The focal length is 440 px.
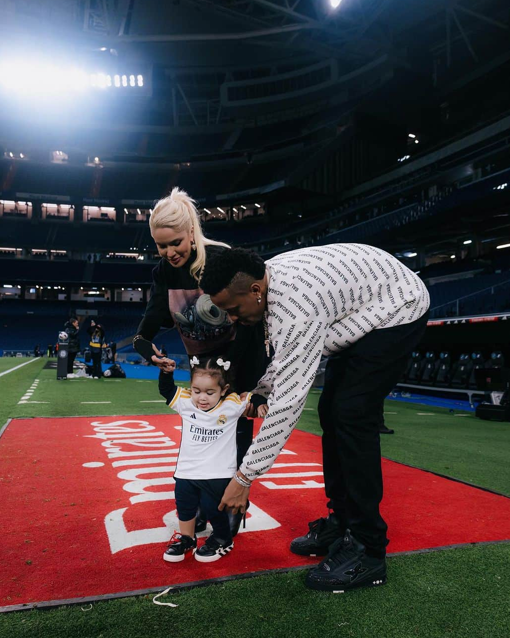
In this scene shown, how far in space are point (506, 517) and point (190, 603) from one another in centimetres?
221

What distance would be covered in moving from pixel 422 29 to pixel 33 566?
107ft

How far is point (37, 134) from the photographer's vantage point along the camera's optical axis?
133 feet

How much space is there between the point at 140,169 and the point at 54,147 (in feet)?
26.3

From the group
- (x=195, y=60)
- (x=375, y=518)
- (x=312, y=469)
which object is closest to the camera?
(x=375, y=518)

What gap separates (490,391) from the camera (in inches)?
399

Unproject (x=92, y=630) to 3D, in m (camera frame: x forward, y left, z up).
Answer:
(1.56, 0.57, -1.10)

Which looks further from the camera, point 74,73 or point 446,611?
point 74,73

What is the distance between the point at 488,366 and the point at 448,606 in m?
11.7

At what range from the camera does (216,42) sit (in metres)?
30.5

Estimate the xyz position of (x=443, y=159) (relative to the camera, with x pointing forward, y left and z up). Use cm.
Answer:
(2568, -1085, 919)

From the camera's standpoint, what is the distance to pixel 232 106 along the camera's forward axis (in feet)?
121

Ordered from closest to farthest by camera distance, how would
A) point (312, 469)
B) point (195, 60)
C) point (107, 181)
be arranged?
point (312, 469) → point (195, 60) → point (107, 181)

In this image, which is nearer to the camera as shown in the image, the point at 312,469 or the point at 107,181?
the point at 312,469

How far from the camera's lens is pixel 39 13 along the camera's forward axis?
27.1 m

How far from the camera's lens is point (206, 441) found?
2441mm

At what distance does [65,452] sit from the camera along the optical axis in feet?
14.8

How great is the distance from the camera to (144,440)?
524cm

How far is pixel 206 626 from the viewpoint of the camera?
160cm

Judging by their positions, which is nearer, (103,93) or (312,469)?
(312,469)

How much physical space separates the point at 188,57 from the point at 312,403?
1265 inches

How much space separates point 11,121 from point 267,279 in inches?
1840

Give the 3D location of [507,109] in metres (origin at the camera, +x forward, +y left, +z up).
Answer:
(25.92, -14.66, 12.15)
